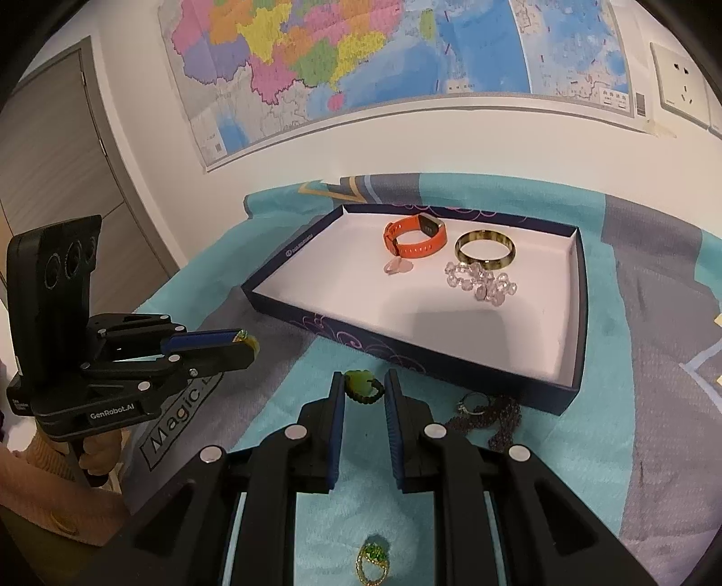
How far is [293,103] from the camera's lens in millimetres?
366

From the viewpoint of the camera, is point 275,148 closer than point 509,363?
No

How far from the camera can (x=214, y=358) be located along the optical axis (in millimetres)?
143

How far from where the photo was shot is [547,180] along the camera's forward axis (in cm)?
26.1

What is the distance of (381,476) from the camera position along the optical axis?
0.450 ft

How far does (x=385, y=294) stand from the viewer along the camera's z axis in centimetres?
24.9

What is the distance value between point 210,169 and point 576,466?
2.934 ft

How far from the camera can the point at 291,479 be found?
0.210ft

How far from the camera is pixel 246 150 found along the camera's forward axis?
19.67 inches

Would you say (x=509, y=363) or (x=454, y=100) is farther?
(x=454, y=100)

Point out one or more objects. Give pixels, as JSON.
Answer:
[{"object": "silver ring", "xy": [474, 404]}, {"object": "green jade ring", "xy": [361, 382]}]

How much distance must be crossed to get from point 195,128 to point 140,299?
1005mm

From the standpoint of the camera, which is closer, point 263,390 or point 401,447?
point 401,447

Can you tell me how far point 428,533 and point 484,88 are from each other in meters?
0.414

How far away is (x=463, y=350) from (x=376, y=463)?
9.7 centimetres

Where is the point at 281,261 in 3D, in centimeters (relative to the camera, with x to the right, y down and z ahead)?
(-9.3, -5.8, 30.5)

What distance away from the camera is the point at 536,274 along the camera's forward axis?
0.706ft

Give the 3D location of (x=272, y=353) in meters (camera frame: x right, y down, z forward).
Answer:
(-0.079, 0.036, 0.234)
